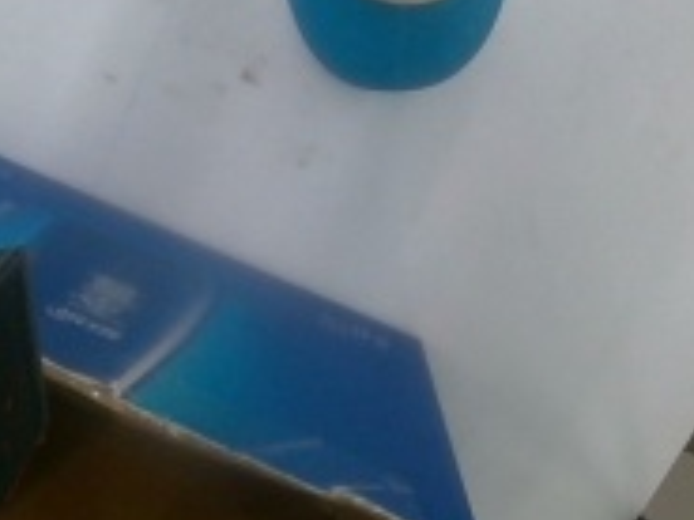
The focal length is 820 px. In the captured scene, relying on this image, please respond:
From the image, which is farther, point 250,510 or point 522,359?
point 522,359

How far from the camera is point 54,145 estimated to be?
13.73 inches

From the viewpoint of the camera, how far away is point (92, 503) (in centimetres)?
31.9

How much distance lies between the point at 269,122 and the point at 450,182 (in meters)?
0.08

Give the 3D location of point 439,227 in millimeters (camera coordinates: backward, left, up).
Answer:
(-369, -41, 15)

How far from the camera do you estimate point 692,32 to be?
0.35m

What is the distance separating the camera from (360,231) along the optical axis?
1.205 ft

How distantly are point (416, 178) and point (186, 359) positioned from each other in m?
0.16

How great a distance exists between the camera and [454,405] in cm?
39.3

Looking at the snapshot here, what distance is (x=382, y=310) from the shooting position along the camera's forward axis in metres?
0.38

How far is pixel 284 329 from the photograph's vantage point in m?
0.31

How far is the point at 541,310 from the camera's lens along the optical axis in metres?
0.38

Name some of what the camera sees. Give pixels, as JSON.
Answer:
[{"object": "box", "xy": [81, 401]}]

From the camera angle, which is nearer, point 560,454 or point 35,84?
point 35,84

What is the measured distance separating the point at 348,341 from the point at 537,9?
0.16 m

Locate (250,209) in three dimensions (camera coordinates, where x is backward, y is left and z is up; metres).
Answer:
(-0.361, 0.043, 0.023)

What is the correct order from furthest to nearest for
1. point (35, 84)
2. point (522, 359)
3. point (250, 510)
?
point (522, 359), point (250, 510), point (35, 84)

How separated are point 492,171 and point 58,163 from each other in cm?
19.0
